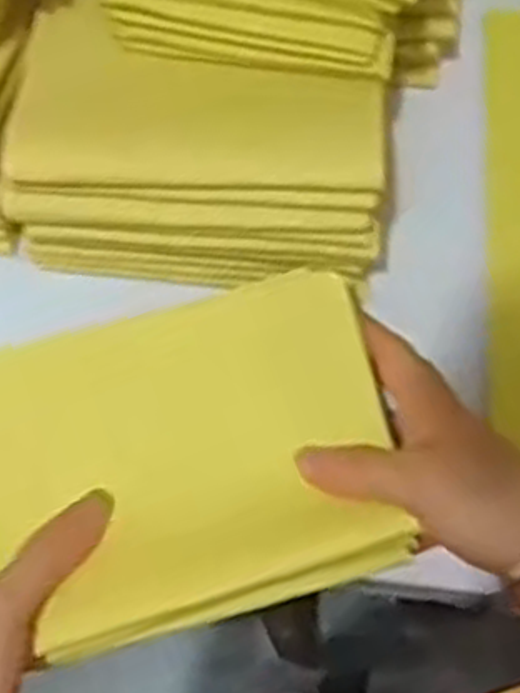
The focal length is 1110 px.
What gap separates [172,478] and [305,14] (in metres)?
0.21

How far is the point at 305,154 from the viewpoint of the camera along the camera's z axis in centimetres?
46.2

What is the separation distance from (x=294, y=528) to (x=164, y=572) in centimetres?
5.9

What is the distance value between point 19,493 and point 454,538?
0.602 ft

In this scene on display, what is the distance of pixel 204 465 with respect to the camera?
0.51 meters

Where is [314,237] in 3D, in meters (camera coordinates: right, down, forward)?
(0.023, -0.047, 0.480)

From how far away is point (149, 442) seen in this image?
507mm

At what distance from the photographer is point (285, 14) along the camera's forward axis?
45.3 cm

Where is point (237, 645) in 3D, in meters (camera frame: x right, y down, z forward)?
(-0.028, 0.343, 1.379)

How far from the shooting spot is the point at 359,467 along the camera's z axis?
1.448 feet

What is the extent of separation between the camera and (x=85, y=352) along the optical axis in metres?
0.51

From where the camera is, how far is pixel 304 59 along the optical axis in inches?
18.51

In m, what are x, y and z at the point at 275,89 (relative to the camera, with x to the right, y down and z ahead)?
(0.007, -0.114, 0.484)

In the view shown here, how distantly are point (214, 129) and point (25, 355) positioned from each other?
13.1 centimetres

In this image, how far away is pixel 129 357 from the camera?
50.8cm

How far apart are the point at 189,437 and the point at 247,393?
0.03m

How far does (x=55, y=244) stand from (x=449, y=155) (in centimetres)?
20.3

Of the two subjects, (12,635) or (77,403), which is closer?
(12,635)

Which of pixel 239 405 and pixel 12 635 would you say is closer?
pixel 12 635

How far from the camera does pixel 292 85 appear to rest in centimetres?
48.3
